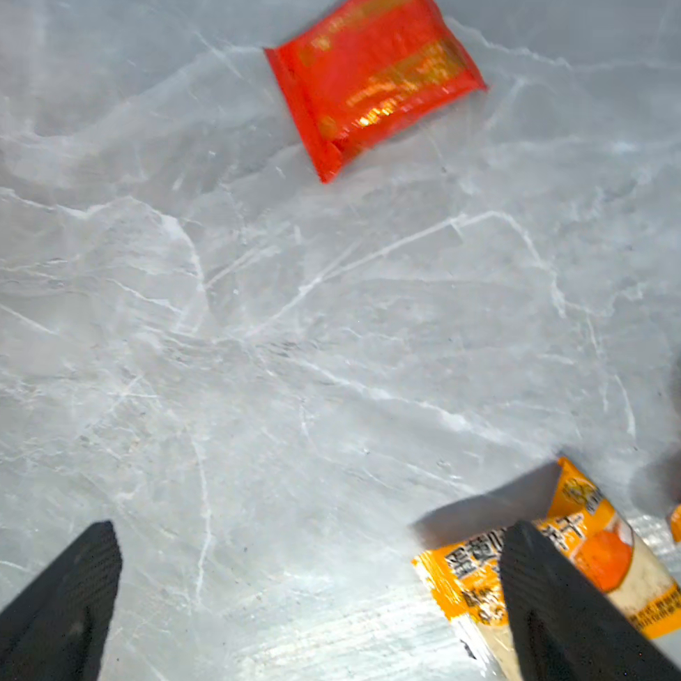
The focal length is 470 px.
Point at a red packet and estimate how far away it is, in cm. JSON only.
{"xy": [375, 69], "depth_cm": 24.7}
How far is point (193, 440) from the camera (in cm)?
28.4
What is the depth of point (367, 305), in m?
0.26
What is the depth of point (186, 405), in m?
0.29
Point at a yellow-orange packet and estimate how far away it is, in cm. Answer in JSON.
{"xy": [617, 569], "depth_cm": 20.4}
